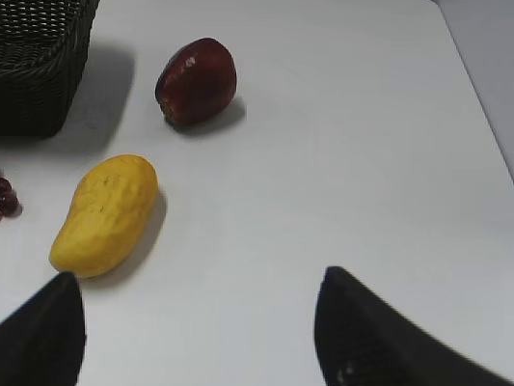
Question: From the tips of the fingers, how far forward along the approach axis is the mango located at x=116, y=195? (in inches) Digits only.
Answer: 9

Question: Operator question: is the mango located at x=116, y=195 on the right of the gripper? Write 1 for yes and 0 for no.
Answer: 0

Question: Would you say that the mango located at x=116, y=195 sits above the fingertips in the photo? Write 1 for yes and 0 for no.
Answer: 1

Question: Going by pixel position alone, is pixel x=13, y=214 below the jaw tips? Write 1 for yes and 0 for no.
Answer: 0

